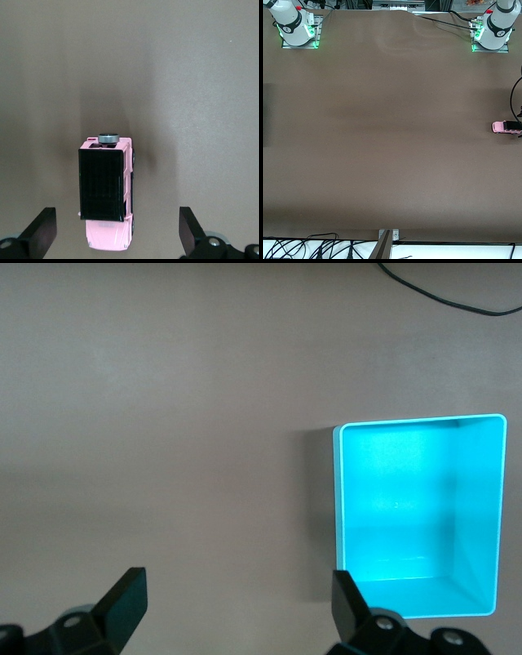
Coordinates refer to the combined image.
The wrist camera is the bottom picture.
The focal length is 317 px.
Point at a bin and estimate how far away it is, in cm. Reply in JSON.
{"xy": [407, 508], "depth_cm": 57.2}
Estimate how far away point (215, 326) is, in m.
0.528
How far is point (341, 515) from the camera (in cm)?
49.5
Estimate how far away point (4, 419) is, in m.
0.558
